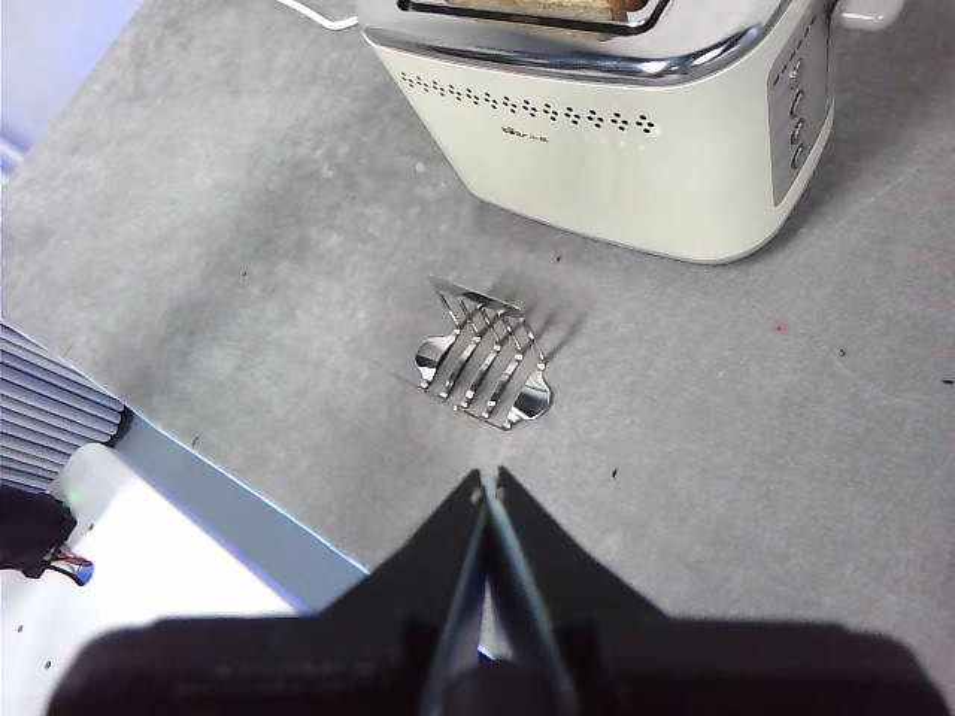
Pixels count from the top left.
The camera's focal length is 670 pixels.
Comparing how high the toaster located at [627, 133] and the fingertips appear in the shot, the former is higher.
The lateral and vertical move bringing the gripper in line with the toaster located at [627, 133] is 68 millimetres to the right and 54 millimetres up.
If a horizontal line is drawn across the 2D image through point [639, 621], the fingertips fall above it.
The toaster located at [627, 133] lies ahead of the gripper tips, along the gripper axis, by 250 millimetres.
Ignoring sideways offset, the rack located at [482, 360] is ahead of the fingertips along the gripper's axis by 342 millimetres.
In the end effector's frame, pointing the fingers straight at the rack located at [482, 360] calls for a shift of 5 millimetres to the left and 104 millimetres down.
